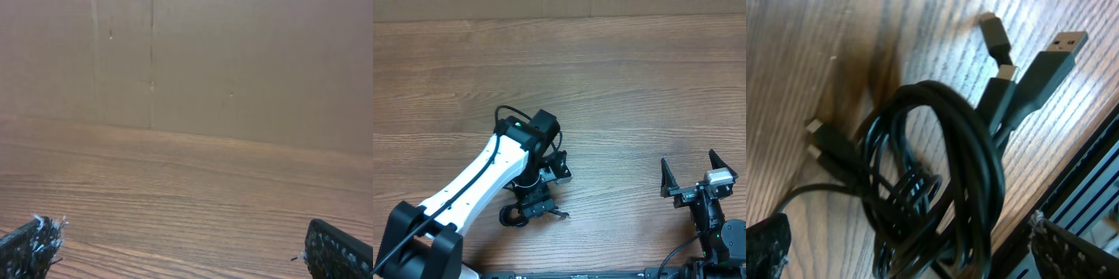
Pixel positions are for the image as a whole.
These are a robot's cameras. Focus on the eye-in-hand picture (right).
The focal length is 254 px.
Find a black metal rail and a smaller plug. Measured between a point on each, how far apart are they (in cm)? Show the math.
Black metal rail: at (1109, 155), depth ≈ 19.9 cm
Smaller plug: at (996, 38), depth ≈ 12.8 cm
Gap in the image plane ≈ 13.0 cm
Depth gap = 19.9 - 12.8 = 7.1 cm
Straight-line distance = √(gap in the image plane² + depth gap²) = √(13.0² + 7.1²) = 14.8 cm
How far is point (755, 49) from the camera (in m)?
0.13
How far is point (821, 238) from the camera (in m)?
0.20
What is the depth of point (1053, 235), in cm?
8.2
